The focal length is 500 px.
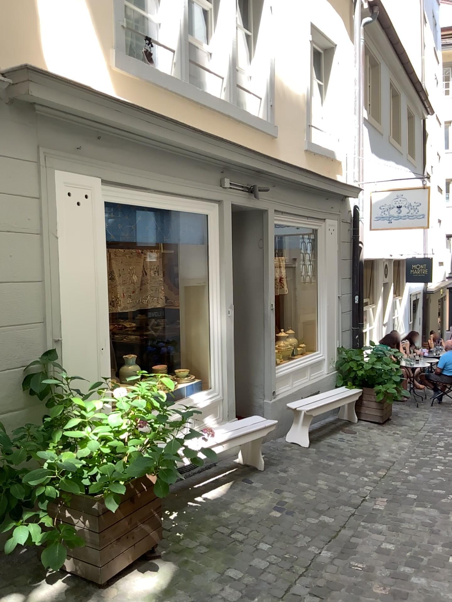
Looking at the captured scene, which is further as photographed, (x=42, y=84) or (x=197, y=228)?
(x=197, y=228)

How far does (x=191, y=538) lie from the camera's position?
11.1 ft

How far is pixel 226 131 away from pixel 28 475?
351 centimetres

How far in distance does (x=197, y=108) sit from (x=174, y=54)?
517mm

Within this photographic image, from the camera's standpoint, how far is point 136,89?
3945mm

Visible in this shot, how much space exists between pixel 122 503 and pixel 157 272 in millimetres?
2405

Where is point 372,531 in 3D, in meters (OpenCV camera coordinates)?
(1.06, 1.69, 3.65)

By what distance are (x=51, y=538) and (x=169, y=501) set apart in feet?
4.50

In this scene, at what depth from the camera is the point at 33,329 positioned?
127 inches

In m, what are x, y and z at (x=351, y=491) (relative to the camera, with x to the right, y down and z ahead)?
(1.09, 1.69, 4.41)

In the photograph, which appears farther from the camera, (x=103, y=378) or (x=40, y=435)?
(x=103, y=378)

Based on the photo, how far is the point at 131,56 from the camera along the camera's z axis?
390cm

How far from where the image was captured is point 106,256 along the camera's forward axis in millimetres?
3865

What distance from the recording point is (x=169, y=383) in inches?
125

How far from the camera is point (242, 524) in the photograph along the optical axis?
366 cm

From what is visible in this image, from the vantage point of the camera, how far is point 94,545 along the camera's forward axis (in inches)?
108

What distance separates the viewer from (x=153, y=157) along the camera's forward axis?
4156mm

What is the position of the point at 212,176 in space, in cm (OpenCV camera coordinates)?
(-15, -119, 484)

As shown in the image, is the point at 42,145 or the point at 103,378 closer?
the point at 42,145

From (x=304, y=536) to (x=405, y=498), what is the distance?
1.20 metres

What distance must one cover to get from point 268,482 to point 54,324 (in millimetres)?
2442

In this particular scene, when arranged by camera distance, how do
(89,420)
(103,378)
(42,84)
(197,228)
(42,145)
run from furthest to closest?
(197,228) > (103,378) > (42,145) > (42,84) > (89,420)

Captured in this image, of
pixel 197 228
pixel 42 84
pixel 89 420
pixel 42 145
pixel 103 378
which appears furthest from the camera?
pixel 197 228
